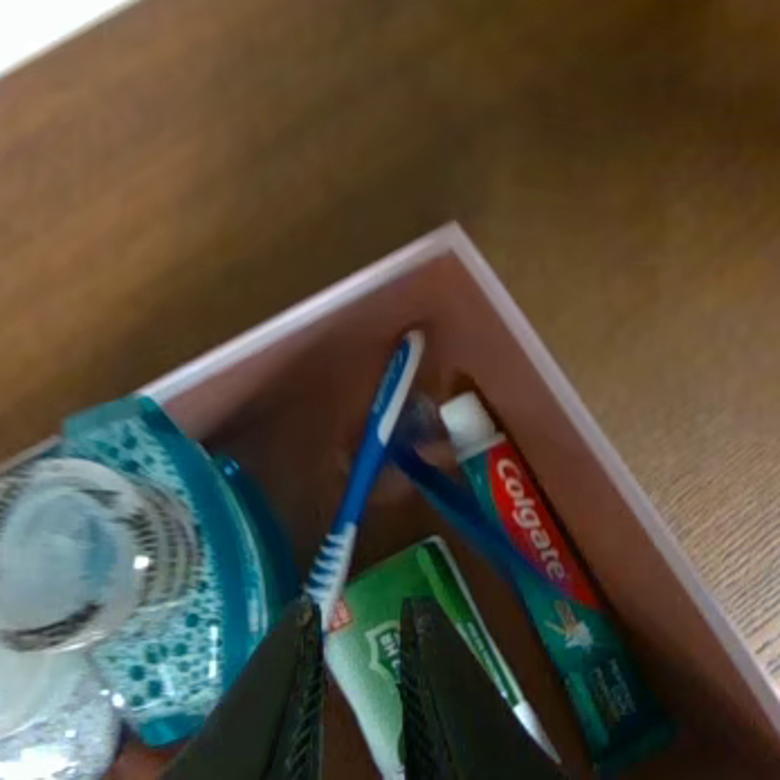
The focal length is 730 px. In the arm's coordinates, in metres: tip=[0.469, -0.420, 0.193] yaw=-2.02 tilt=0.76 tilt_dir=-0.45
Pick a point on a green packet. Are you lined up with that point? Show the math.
Green packet: at (419, 574)
Where the gripper would land if lowered vertically: (364, 618)
Gap right in the picture: about 0.019 m
Gap up in the picture: about 0.015 m
Picture right, in the arm's axes = (cos(yaw), sin(yaw)) = (cos(-2.02), sin(-2.02)) = (-0.434, -0.901)
Picture up, in the arm's axes = (-sin(yaw), cos(yaw)) = (0.901, -0.434)
Move = gap right * picture right + gap up * picture up = 0.019 * (-0.434, -0.901) + 0.015 * (0.901, -0.434) = (0.005, -0.024) m
Target = tip + move = (0.469, -0.420) + (0.005, -0.024) = (0.474, -0.444) m
Distance to move = sqrt(0.005^2 + (-0.024)^2) = 0.025 m
Lined up (within 0.02 m)? 0.025 >= 0.02, so no
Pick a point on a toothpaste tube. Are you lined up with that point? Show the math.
Toothpaste tube: at (619, 713)
Where the gripper would land if lowered vertically: (364, 618)
Gap right in the picture: about 0.091 m
Gap up in the picture: about -0.033 m
Picture right, in the arm's axes = (cos(yaw), sin(yaw)) = (cos(-2.02), sin(-2.02)) = (-0.434, -0.901)
Picture up, in the arm's axes = (-sin(yaw), cos(yaw)) = (0.901, -0.434)
Move = gap right * picture right + gap up * picture up = 0.091 * (-0.434, -0.901) + (-0.033) * (0.901, -0.434) = (-0.069, -0.068) m
Target = tip + move = (0.469, -0.420) + (-0.069, -0.068) = (0.400, -0.488) m
Distance to move = sqrt((-0.069)^2 + (-0.068)^2) = 0.097 m
Lined up (within 0.02 m)? 0.097 >= 0.02, so no
